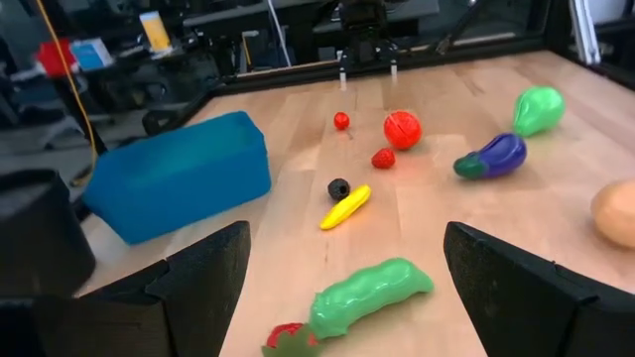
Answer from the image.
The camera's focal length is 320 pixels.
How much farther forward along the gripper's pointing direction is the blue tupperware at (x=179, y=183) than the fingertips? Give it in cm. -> 20.9
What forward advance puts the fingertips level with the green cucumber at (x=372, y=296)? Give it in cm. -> 7.6
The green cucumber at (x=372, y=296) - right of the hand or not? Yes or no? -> yes
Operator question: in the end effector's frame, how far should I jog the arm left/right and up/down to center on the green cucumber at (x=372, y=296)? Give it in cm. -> right by 2.4 and down by 8.7
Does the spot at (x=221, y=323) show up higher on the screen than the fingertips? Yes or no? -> no
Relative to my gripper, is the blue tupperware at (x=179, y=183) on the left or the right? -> left
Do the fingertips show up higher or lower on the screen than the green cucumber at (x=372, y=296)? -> higher
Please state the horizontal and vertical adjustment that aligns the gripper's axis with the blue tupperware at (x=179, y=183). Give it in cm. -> left by 15.5 and down by 5.8
